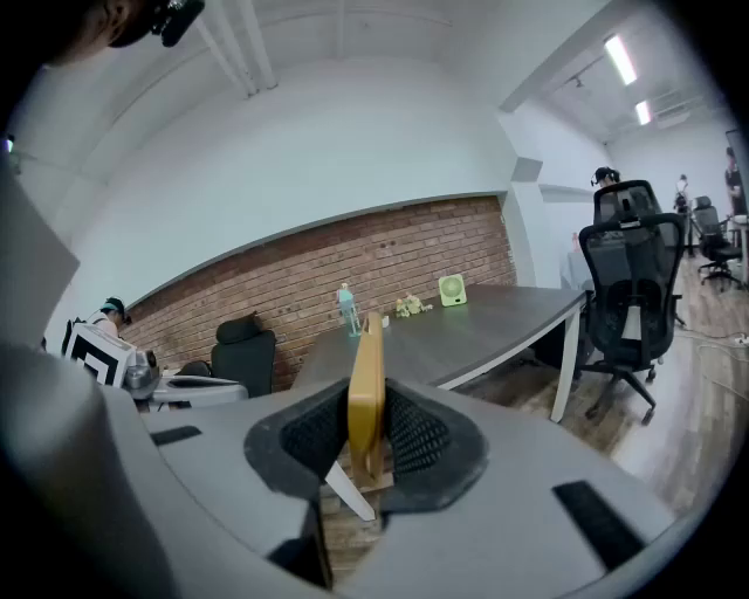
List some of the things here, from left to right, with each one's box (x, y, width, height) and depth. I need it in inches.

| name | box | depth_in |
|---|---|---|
| black office chair | [211, 314, 65, 84] | 35.6 |
| light blue bottle | [337, 283, 23, 54] | 34.2 |
| green square fan | [439, 274, 28, 33] | 36.7 |

